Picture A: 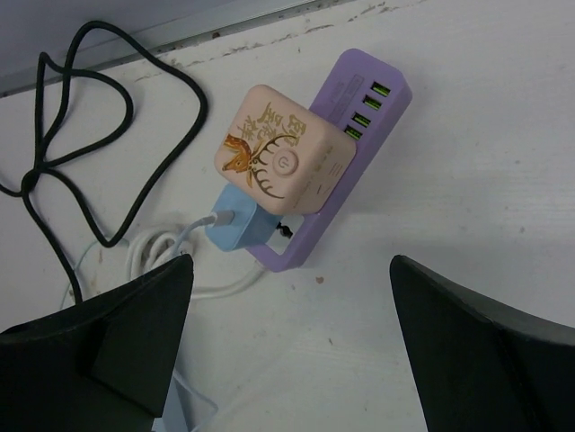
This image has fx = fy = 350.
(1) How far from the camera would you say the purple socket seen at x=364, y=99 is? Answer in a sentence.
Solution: The camera is 22.7 cm from the purple socket seen at x=364, y=99.
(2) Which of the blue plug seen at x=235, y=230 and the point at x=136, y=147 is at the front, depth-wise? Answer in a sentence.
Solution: The closer one is the blue plug seen at x=235, y=230.
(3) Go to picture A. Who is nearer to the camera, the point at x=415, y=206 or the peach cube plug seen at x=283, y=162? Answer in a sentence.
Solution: That's the peach cube plug seen at x=283, y=162.
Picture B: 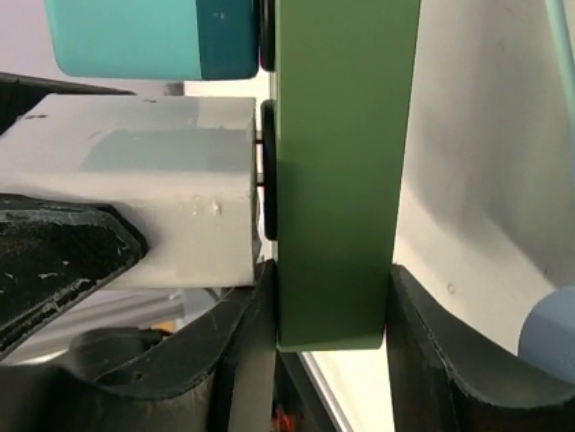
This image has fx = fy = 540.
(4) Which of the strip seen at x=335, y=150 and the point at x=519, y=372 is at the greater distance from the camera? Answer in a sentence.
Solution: I'd go with the strip seen at x=335, y=150.
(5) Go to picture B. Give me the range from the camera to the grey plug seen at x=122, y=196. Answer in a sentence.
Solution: Its depth is about 10.8 cm.
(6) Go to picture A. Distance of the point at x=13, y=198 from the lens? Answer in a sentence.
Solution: The depth is 45.2 cm.
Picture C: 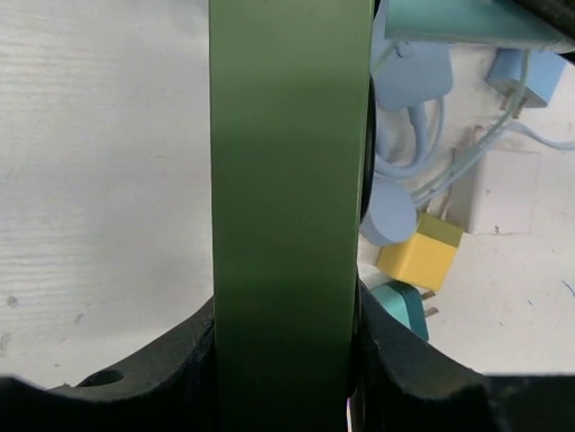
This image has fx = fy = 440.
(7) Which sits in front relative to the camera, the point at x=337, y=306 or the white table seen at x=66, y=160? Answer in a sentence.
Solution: The point at x=337, y=306 is closer to the camera.
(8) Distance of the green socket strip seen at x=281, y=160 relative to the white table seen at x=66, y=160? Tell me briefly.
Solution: Around 17.4 cm.
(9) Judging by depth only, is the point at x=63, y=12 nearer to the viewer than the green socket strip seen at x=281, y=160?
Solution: Nope.
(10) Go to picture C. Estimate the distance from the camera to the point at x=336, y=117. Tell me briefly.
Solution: About 8.2 cm.
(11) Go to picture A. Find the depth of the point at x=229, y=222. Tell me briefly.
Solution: Somewhere near 21.7 cm.
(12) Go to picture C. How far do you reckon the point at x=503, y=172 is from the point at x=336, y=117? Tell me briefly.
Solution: roughly 23.2 cm
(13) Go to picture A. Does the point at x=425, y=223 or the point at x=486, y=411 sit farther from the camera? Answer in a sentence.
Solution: I think the point at x=425, y=223.
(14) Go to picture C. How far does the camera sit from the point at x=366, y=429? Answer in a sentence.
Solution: That's 8.0 cm.
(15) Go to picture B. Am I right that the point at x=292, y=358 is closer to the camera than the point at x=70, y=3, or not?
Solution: Nope.
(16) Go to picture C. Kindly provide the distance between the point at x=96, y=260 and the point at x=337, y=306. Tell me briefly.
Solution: Roughly 18.0 cm.
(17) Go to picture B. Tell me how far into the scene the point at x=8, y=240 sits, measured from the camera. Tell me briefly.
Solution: Around 10.2 cm.
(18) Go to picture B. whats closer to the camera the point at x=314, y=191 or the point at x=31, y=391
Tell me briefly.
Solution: Should be the point at x=31, y=391.
